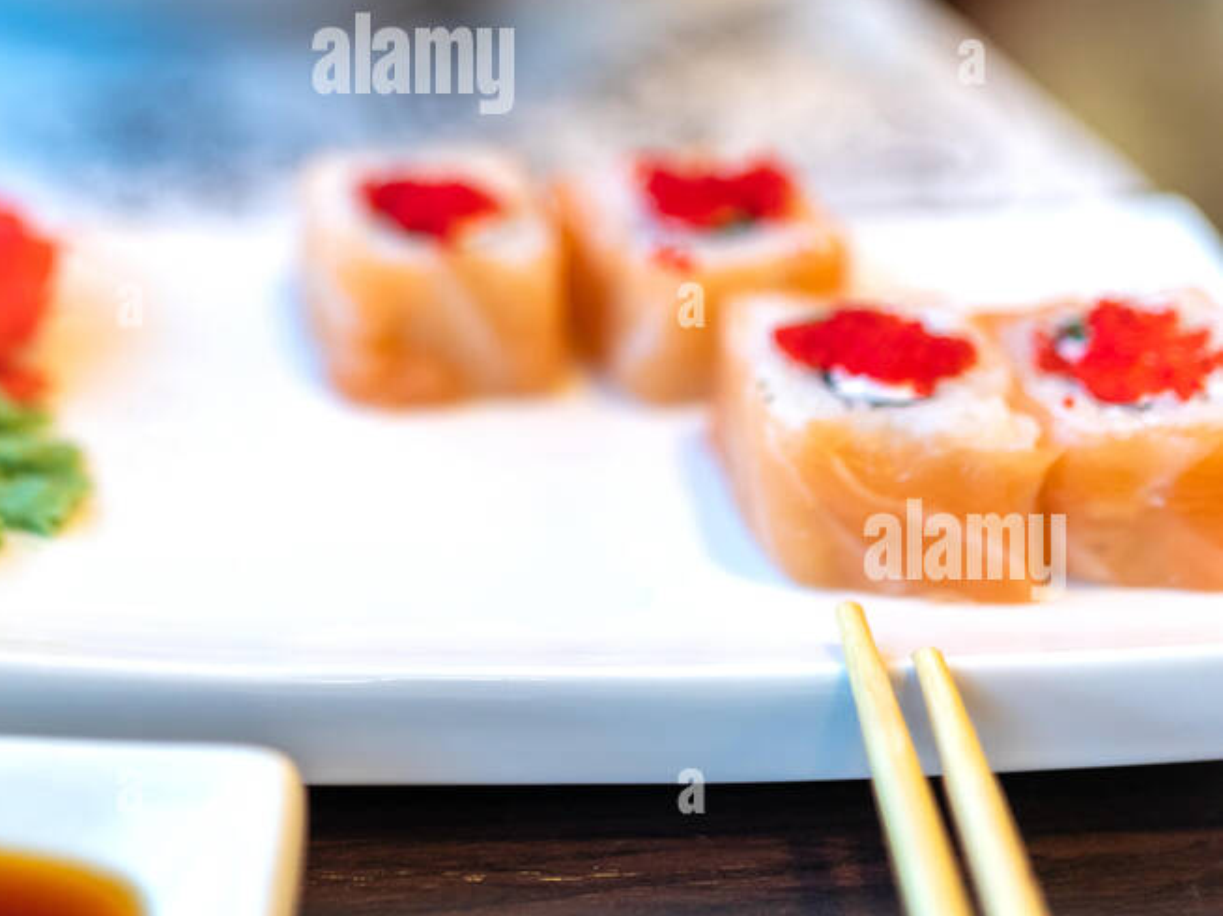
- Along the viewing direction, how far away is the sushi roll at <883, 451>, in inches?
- Around 15.8 inches.
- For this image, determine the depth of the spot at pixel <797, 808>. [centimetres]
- I'd estimate 38.6 centimetres.
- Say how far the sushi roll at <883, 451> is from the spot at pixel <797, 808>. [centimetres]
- Around 5.0 centimetres, point to point.
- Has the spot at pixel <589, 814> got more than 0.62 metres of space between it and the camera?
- Nope.
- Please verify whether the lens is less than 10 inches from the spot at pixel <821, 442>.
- Nope.
